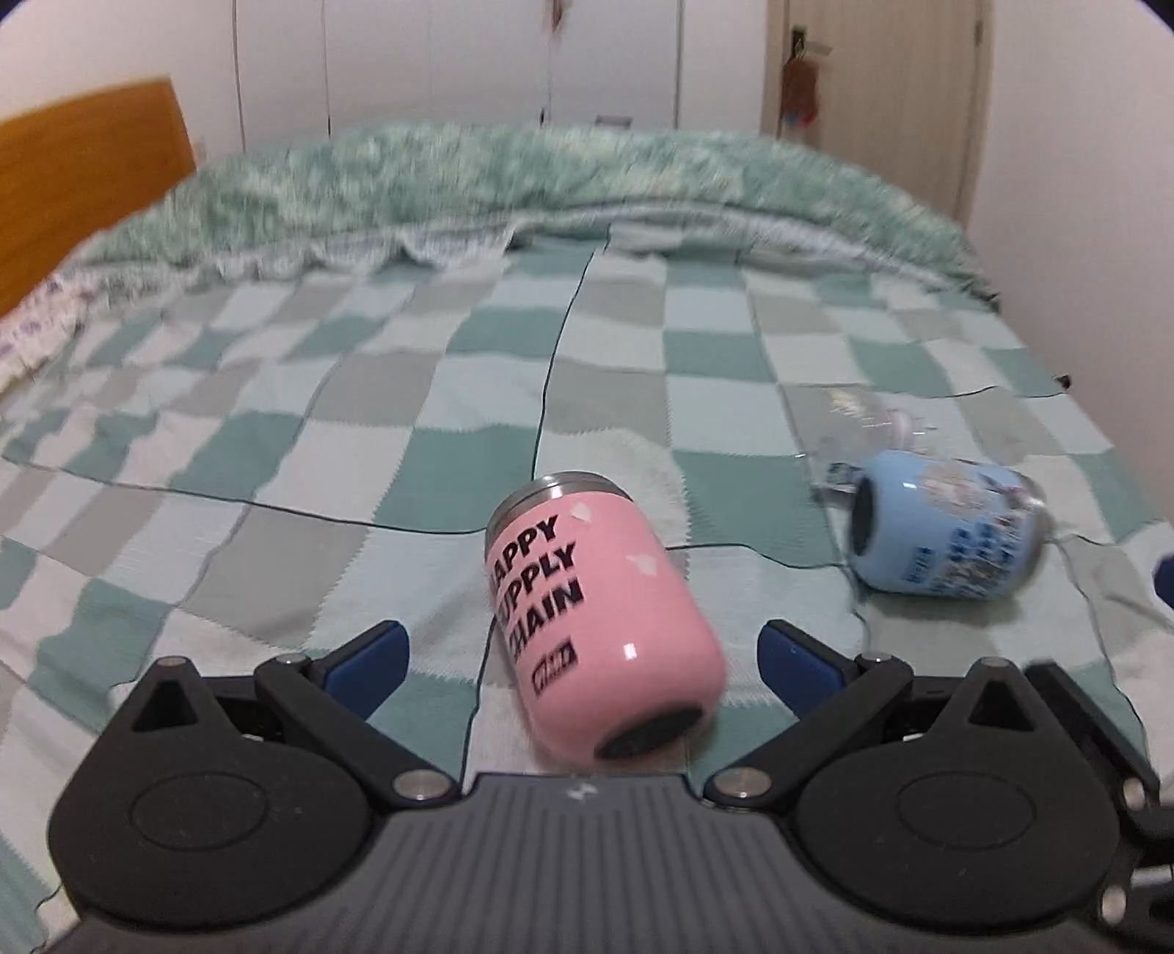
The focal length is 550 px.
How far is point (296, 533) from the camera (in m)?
0.31
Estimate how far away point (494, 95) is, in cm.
150.9
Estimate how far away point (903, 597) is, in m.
0.28
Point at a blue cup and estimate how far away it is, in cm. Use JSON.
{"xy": [947, 525], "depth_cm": 24.1}
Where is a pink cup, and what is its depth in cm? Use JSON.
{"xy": [599, 621], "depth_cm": 18.8}
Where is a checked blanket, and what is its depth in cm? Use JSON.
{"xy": [294, 412], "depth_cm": 40.9}
